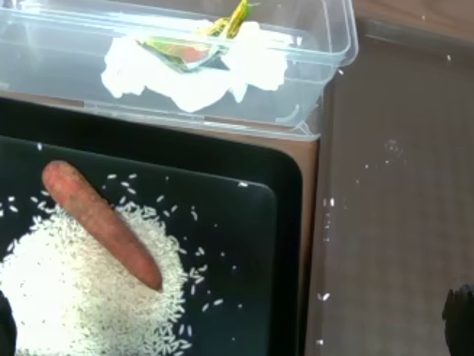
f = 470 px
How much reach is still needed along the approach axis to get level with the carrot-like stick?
0.196 m

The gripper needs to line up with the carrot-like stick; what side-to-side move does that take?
Left 0.086 m

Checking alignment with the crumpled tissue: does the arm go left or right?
Left

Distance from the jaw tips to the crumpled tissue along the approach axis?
0.302 m

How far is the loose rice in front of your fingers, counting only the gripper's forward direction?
0.171 m

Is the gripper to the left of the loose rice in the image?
No

